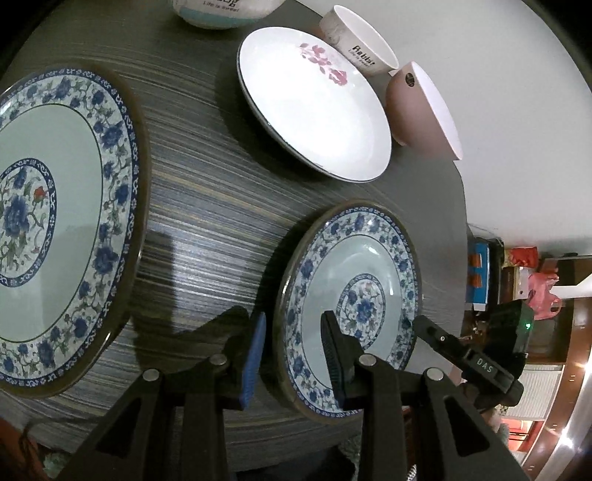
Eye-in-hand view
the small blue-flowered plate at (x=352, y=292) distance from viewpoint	19.4 cm
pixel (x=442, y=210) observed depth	41.3 cm
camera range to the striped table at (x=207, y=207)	14.5 cm
